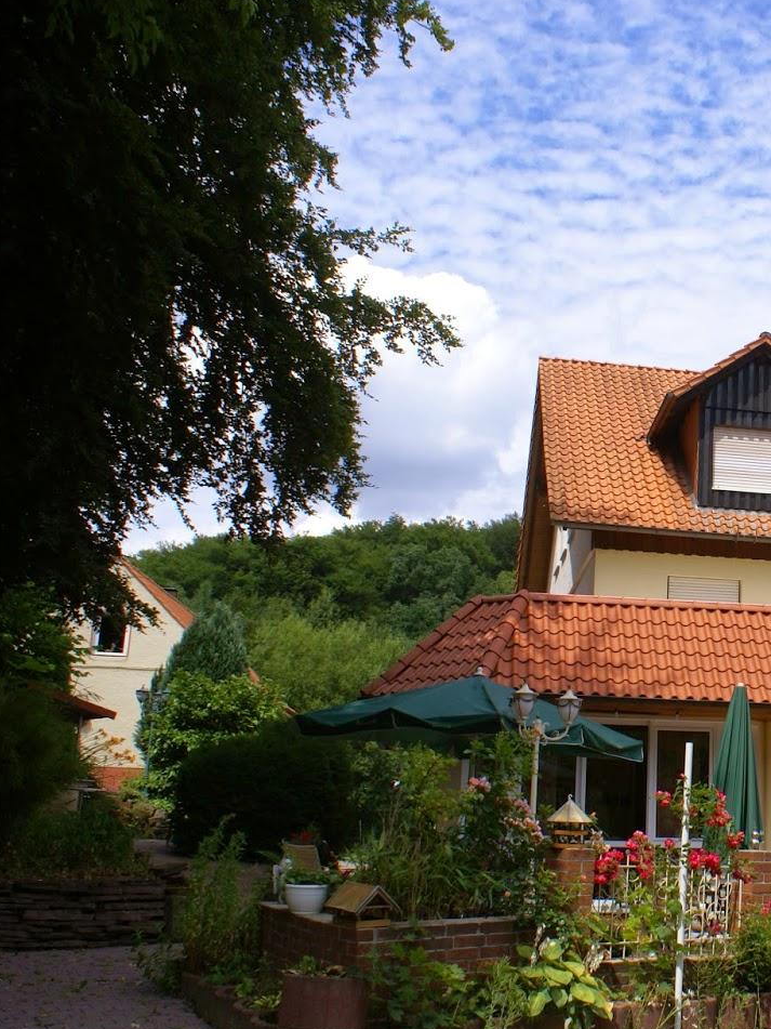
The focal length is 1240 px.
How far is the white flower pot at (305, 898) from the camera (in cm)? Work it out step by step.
Endpoints: (283, 896), (326, 896)
True size ≈ 30.9 cm
Size in the image = 326 − 283 = 43 px
Distance from the camera = focal length × true size ÷ size in the image = 1240 × 30.9 ÷ 43 = 891.1 cm
